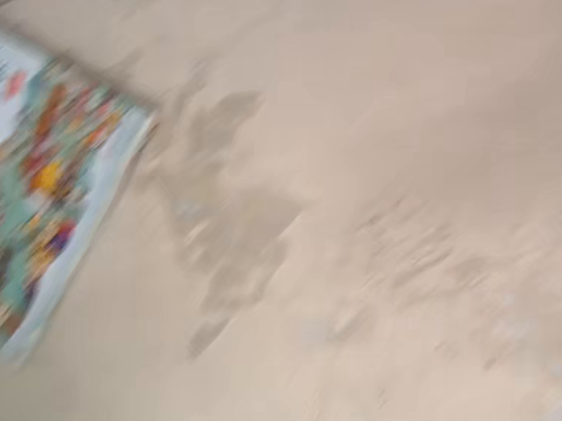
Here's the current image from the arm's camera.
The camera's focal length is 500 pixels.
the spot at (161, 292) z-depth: 0.385 m.
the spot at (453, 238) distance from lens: 0.282 m.
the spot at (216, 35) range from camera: 0.418 m.
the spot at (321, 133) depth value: 0.348 m.
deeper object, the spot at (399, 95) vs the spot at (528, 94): The spot at (399, 95).
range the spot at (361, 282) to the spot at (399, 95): 0.117 m.
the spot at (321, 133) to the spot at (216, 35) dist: 0.127 m.
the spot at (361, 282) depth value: 0.307 m.
